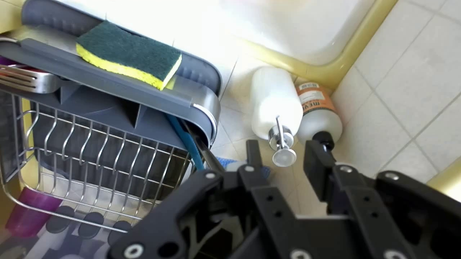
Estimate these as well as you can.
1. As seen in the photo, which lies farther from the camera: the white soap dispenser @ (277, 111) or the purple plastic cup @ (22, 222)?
Farther: the purple plastic cup
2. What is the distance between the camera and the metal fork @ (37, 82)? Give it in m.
Roughly 0.303 meters.
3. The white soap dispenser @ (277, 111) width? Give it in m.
The white soap dispenser @ (277, 111): about 0.070 meters.
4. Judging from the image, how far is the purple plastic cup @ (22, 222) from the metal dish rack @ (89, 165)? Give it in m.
Around 0.172 meters.
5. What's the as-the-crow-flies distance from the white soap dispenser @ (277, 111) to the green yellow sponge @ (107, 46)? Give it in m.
approx 0.234 meters
